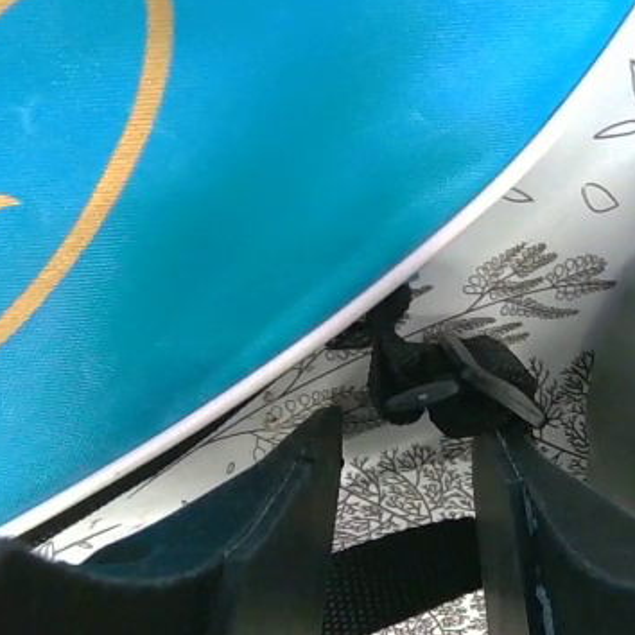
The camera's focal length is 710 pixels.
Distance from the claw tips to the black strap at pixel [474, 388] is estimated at 2 cm.
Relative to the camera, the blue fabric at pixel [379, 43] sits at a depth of 10 cm.
